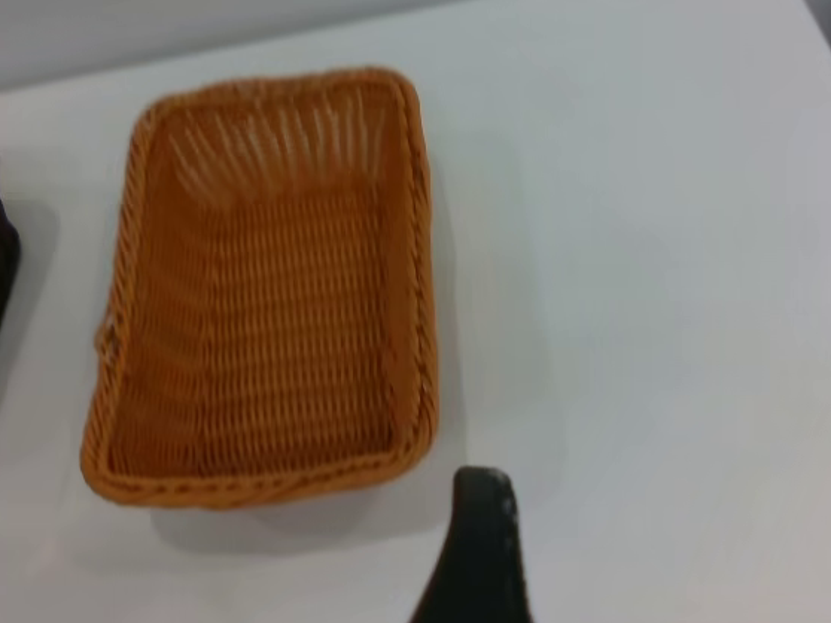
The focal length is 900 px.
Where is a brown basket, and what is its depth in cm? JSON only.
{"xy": [267, 373], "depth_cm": 58.9}
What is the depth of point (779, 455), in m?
0.51
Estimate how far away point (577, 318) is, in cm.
57.6
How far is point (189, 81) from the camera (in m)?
0.75
